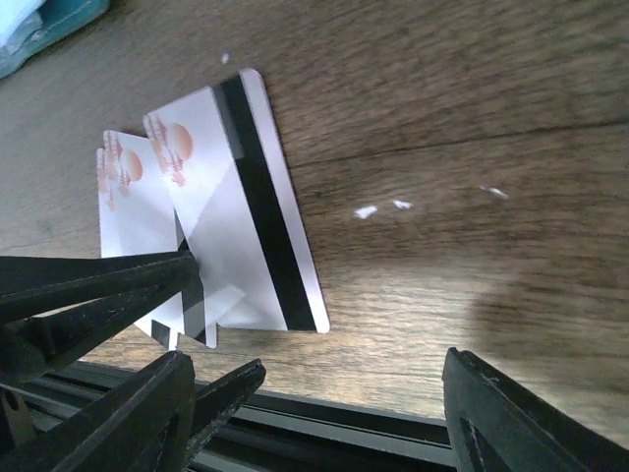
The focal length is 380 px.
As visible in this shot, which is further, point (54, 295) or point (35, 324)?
point (35, 324)

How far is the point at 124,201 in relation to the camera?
0.16 m

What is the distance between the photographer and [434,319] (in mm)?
107

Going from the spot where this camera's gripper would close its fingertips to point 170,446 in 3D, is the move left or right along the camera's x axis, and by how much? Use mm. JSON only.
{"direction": "left", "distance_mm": 33}

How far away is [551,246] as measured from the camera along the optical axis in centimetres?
8.6

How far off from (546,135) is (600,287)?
36mm

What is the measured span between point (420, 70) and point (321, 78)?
0.03 m

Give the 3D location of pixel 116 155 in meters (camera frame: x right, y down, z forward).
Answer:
(-0.081, -0.033, 0.157)

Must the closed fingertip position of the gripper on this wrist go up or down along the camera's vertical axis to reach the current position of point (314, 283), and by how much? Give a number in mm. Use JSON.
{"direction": "up", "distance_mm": 19}

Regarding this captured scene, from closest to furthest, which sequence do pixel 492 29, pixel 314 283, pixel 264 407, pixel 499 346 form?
pixel 492 29 → pixel 499 346 → pixel 314 283 → pixel 264 407

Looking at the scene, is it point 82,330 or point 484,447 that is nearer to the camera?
point 484,447

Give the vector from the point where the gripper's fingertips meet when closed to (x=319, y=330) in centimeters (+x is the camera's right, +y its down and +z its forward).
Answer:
(0.1, -0.2, 3.6)

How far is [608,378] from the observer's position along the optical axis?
8.9 cm

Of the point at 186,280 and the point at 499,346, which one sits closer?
the point at 499,346

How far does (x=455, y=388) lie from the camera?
9.1 centimetres

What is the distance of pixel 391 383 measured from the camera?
12.3cm

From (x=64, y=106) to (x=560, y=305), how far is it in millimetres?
196

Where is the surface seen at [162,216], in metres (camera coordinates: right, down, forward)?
(-0.061, -0.008, 0.154)

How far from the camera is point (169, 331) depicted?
0.18m

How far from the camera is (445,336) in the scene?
0.352ft

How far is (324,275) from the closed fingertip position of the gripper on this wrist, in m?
0.04

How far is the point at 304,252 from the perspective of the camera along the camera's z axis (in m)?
0.12

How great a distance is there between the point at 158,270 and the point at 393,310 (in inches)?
3.16

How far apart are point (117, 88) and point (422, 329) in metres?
0.14

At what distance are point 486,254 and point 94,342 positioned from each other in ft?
0.46

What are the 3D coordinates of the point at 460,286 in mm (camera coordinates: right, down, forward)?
(39, 13, 100)

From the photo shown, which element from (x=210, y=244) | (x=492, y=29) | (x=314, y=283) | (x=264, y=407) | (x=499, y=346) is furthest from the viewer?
(x=264, y=407)
